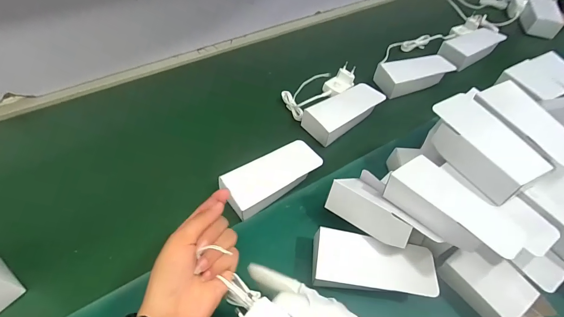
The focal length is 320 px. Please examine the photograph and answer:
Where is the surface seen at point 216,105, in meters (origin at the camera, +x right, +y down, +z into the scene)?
(-0.127, -0.102, 0.614)

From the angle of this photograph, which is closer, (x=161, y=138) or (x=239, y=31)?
(x=161, y=138)

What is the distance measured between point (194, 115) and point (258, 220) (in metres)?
0.261

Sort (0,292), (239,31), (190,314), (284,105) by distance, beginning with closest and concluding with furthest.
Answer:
(190,314) < (0,292) < (284,105) < (239,31)

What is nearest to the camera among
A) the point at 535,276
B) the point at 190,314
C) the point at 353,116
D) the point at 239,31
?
the point at 190,314

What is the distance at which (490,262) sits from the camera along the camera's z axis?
38.7 cm

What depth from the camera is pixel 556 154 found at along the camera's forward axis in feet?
1.315

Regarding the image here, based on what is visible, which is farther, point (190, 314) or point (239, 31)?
point (239, 31)

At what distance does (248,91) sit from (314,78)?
152 millimetres

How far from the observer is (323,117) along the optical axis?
540 mm

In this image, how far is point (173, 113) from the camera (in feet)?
1.941

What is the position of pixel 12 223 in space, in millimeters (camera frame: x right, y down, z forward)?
(-525, 127, 620)

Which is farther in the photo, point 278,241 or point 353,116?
point 353,116

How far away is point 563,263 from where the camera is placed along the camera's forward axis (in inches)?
15.72

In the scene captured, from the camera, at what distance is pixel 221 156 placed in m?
0.603

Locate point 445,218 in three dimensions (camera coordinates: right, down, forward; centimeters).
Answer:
(17.7, 6.5, 34.5)

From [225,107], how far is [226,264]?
38.3cm

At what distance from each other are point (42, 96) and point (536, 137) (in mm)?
807

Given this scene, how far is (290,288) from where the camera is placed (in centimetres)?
31.1

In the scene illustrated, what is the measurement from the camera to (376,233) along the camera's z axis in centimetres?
38.3

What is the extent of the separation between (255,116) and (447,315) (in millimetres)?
433

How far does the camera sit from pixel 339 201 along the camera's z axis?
41.8 cm

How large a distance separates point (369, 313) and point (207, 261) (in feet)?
0.808
